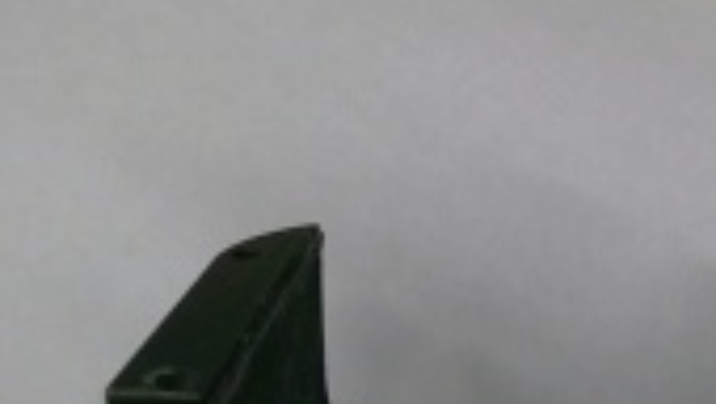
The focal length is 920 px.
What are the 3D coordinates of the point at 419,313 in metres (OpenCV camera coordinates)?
(0.010, 0.017, 0.137)

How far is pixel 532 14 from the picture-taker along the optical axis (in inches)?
6.67

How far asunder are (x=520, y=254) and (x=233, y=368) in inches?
2.97

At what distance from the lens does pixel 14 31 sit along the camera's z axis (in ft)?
0.622

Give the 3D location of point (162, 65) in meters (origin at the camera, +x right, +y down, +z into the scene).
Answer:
(-0.035, -0.025, 0.178)

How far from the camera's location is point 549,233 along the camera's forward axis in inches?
5.55

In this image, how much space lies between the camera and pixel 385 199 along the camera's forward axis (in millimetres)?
151

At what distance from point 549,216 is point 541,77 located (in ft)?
0.099

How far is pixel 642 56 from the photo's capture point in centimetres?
15.9

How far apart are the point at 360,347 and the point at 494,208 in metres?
0.031

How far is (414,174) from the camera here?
5.99 inches

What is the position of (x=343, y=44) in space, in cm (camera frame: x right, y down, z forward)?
(-0.2, -2.9, 17.3)

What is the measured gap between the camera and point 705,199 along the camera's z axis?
0.457 feet

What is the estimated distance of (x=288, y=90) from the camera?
168 millimetres

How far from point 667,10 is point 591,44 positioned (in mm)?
17

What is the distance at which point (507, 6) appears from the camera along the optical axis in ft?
0.564
